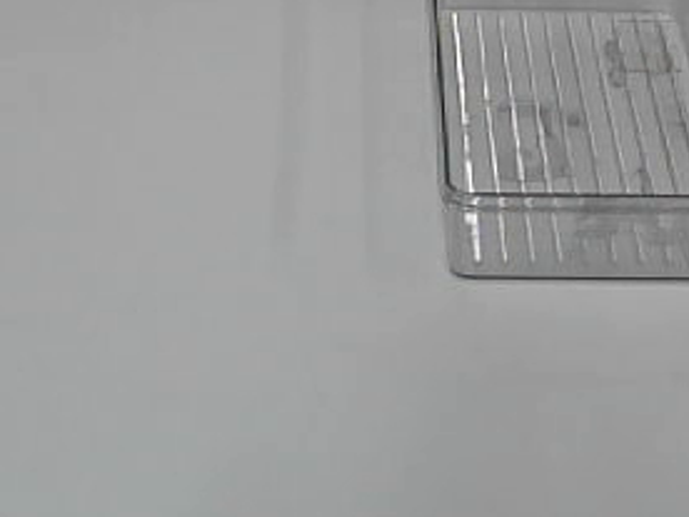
Prompt: Need the farther of point <13, 280> and point <515, 28> from the camera.
[A] point <13, 280>
[B] point <515, 28>
Response: [B] point <515, 28>

Prompt: Is point <315, 390> further away from the camera than point <378, 78>?
[A] Yes
[B] No
Response: [B] No

Prompt: How far apart, point to point, are point <515, 28> and point <378, 78>?
[A] 0.08 m
[B] 0.04 m
Response: [A] 0.08 m

Prompt: Point <398, 188> — depth?
[A] 0.30 m
[B] 0.51 m
[C] 0.87 m
Response: [B] 0.51 m

Prompt: Which of point <493, 373> and point <298, 23> is at the front, depth-wise?
[A] point <493, 373>
[B] point <298, 23>
Response: [A] point <493, 373>

Prompt: How far from point <298, 23> is point <493, 373>?
[A] 0.14 m
[B] 0.54 m
[C] 0.35 m
[D] 0.22 m
Response: [D] 0.22 m

